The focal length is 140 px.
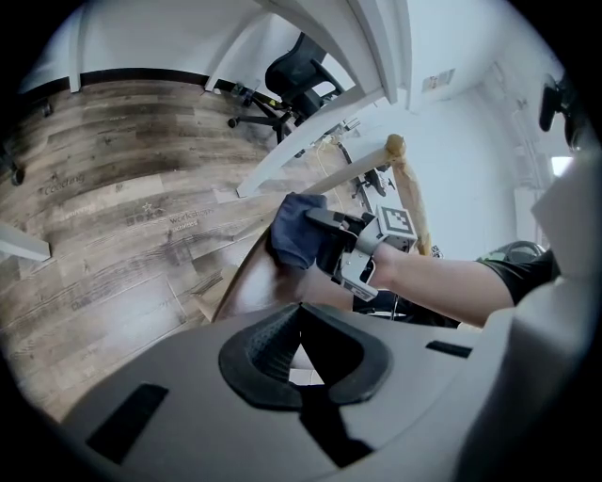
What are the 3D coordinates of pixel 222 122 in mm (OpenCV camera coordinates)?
(-483, -727, 697)

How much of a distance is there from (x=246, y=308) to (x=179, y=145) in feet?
2.627

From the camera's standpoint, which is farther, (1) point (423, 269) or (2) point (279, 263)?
(2) point (279, 263)

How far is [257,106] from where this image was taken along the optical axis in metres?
0.978

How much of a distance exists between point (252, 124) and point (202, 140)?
481mm

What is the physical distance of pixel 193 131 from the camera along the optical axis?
1.812 feet

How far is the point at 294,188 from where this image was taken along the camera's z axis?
106.5 cm

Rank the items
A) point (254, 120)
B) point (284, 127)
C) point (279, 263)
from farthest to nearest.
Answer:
point (284, 127)
point (254, 120)
point (279, 263)

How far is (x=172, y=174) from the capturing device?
0.466 metres

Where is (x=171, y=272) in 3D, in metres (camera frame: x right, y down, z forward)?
(-0.463, 0.131, 0.410)

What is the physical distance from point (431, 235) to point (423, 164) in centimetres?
260.6

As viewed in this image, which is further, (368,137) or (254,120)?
(368,137)

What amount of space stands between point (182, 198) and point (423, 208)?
0.834m

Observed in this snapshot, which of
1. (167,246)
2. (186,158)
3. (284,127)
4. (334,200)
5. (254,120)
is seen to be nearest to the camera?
(167,246)

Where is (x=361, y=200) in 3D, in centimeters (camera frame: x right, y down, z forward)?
(117.4, -66.8, 247.4)

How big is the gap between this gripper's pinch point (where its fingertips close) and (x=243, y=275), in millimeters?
142

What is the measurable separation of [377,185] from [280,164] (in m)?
2.016

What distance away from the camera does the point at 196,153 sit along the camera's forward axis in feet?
1.825

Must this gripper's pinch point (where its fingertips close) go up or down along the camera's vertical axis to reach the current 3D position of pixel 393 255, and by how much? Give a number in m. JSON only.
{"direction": "up", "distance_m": 0.025}

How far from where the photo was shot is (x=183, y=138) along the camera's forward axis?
0.513m

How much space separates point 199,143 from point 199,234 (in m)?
0.497

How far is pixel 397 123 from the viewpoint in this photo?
5.873 ft

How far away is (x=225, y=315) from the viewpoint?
17.4 centimetres

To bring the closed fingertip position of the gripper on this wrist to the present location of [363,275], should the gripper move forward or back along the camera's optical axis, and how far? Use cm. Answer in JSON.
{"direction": "forward", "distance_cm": 8.7}

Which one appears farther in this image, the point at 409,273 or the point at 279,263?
the point at 279,263

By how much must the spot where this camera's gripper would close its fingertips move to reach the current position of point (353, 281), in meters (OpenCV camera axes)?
(0.068, 0.009, 0.076)

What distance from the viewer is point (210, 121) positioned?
63.4 cm
